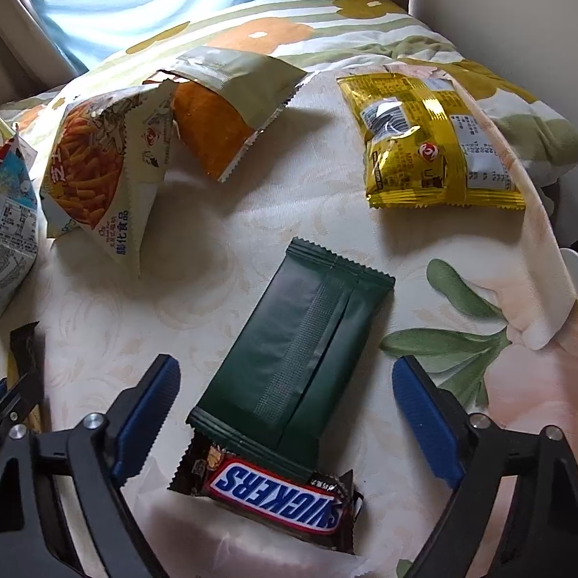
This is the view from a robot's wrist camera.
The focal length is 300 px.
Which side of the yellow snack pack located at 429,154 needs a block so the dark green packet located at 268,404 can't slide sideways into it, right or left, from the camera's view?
Left.
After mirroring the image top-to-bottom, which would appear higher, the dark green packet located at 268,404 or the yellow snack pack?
The dark green packet.
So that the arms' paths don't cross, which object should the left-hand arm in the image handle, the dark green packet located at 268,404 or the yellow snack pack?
The dark green packet.
